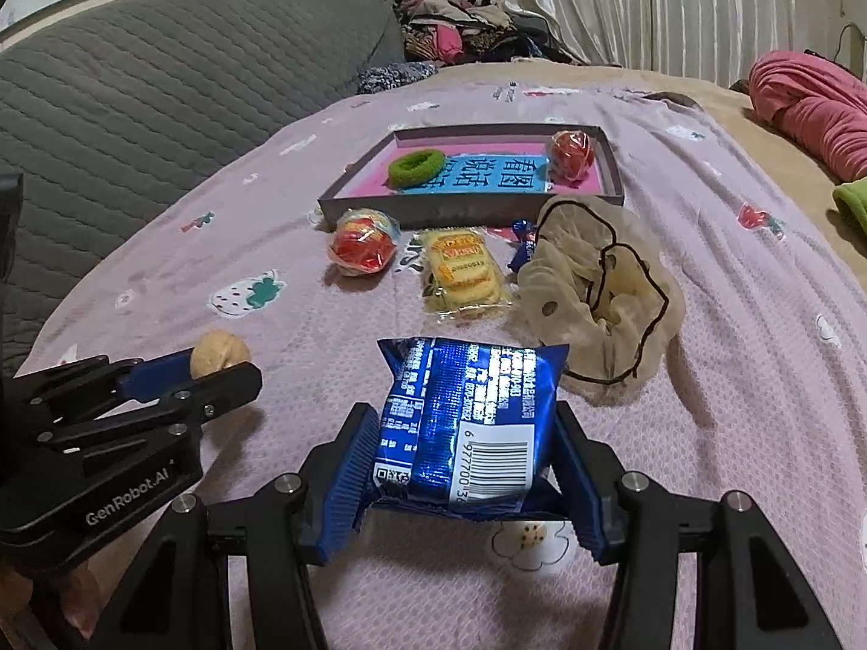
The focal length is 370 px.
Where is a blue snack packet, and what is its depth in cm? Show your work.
Position in the image: (467, 413)
Edges: (381, 424), (551, 434)
Size in the image = √((551 - 381)² + (434 - 424)²) = 170 px
True size ≈ 4.9 cm
Depth = focal length × true size / size in the image = 370 × 4.9 / 170 = 10.7 cm
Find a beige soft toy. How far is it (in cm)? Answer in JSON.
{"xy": [219, 351], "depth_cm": 14.5}
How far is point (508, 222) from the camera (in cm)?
32.7
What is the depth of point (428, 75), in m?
1.293
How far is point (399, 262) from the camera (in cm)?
30.2
